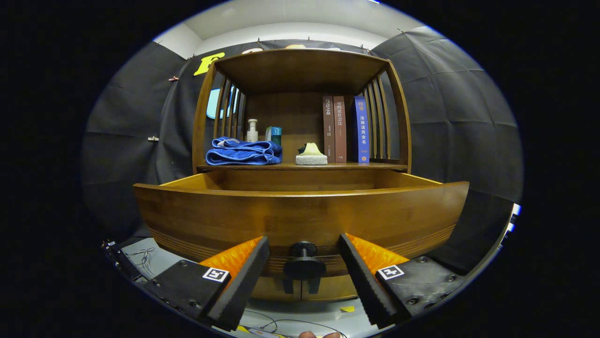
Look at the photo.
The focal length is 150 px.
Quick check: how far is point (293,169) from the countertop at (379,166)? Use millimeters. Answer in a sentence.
distance from point (293,169) to the countertop at (379,166) is roughly 198 millimeters

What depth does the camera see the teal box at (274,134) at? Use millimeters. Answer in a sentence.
The distance between the lens and the teal box at (274,134) is 527 millimeters.

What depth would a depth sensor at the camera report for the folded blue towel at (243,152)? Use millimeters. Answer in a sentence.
Looking through the camera, the folded blue towel at (243,152) is about 335 millimeters away.

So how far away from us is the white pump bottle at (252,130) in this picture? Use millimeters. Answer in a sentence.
The white pump bottle at (252,130) sits 534 millimeters from the camera.

